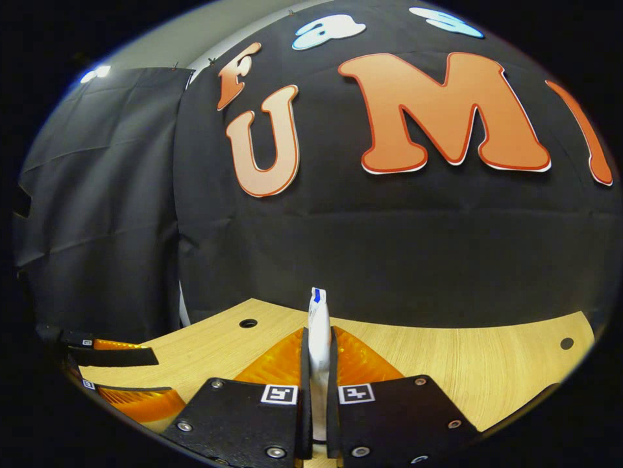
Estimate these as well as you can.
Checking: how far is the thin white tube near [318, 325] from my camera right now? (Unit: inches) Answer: 4.8 inches.
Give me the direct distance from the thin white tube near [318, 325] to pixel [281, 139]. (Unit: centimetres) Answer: It's about 43.7 centimetres.
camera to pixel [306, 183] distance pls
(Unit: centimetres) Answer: About 42.2 centimetres from the camera.
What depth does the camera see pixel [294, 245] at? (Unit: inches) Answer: That's 19.3 inches.
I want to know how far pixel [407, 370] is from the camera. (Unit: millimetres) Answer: Around 250 millimetres.
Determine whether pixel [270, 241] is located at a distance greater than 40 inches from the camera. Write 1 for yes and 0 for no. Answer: 0
